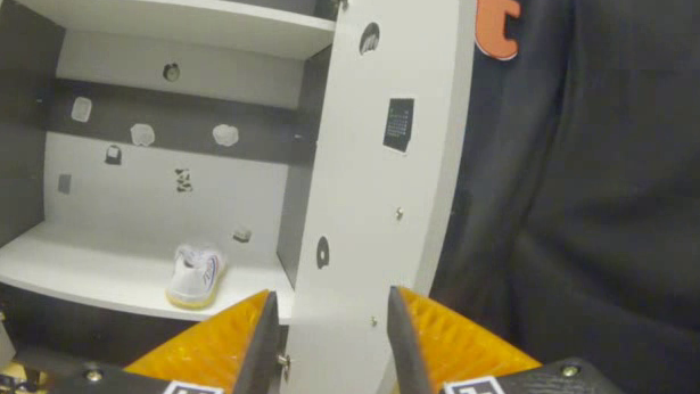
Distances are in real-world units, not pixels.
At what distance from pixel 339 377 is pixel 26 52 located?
0.685 m

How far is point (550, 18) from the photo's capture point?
982 mm

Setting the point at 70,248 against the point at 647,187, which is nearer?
the point at 70,248

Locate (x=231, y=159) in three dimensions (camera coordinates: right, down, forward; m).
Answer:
(-0.234, -0.079, 0.699)

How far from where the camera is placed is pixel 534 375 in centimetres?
7.7

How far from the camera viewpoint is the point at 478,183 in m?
1.010

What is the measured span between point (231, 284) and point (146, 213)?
0.839 ft

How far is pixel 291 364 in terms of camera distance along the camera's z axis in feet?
1.593

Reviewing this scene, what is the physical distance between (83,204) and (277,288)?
17.09 inches

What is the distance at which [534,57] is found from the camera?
98.7cm

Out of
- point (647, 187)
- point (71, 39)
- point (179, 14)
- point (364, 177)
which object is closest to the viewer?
point (364, 177)

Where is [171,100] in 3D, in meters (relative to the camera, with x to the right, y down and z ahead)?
(-0.347, -0.202, 0.631)

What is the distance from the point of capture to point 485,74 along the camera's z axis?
0.942 meters

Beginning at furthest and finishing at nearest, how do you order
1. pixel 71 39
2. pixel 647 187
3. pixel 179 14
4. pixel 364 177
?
pixel 647 187 → pixel 71 39 → pixel 179 14 → pixel 364 177

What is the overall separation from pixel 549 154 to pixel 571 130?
0.119 metres

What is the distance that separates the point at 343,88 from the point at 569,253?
97.5 cm

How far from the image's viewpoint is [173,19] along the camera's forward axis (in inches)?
17.80

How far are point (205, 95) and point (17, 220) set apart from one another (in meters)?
0.462

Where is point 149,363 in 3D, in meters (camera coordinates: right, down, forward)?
(-0.058, 0.060, 0.090)

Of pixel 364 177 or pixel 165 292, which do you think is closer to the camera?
pixel 364 177

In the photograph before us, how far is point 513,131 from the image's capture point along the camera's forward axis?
1.009 meters

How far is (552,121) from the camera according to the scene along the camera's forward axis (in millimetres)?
1067

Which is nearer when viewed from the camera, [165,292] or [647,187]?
[165,292]
